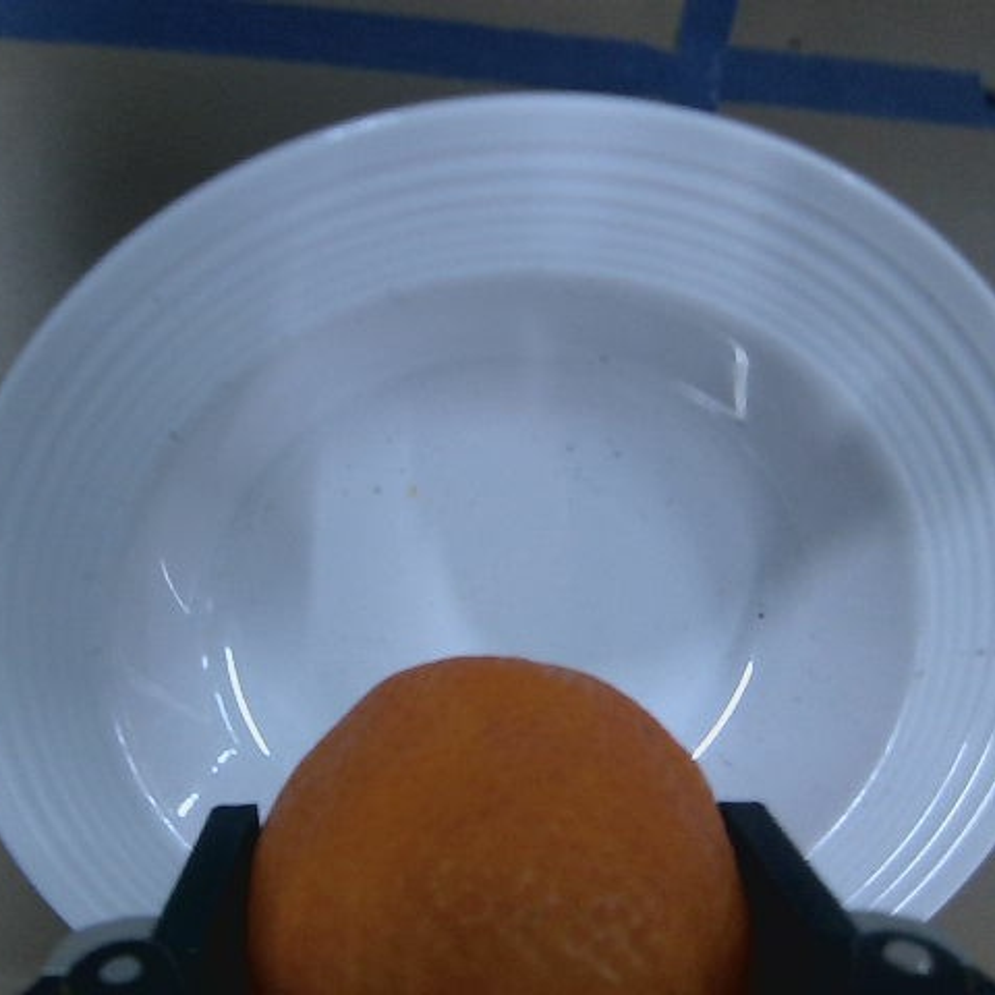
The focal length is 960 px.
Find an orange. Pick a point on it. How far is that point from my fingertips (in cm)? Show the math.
Where the fingertips would meet: pixel (480, 846), depth ≈ 16.0 cm
Orange: pixel (498, 830), depth ≈ 11.9 cm
Ahead = object depth − fingertip depth = 11.9 − 16.0 = -4.1 cm
Right of the fingertips ≈ -0.1 cm
Down from the fingertips ≈ -1.7 cm
Straight-line distance = √(ahead² + right² + down²) = √((-4.1)² + (-0.1)² + (-1.7)²) = 4.4 cm
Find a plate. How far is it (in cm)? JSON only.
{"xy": [600, 384], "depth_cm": 18.7}
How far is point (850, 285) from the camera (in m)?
0.161
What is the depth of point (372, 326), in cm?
16.9
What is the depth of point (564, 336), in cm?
17.6
